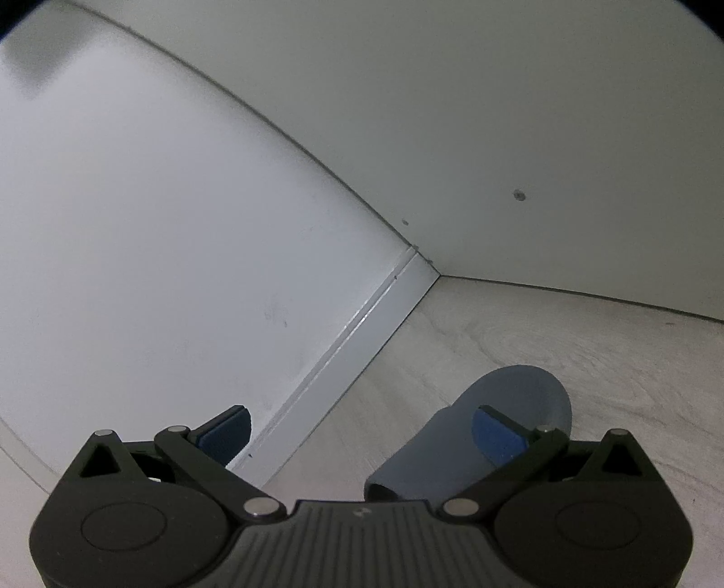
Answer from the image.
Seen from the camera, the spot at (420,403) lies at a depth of 16 in.
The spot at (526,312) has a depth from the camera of 14 in.
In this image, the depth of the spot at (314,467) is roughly 19 in.
